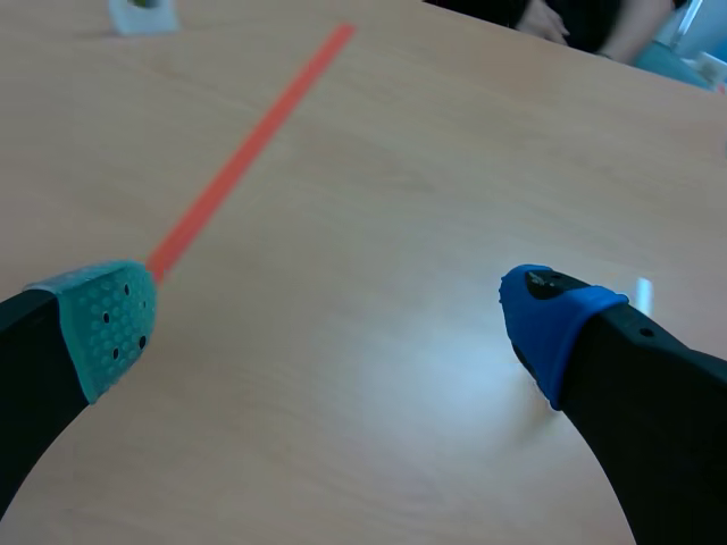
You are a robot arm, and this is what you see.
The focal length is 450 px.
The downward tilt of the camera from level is 60 deg.
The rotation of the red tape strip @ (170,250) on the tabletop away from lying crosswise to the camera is 67 deg.
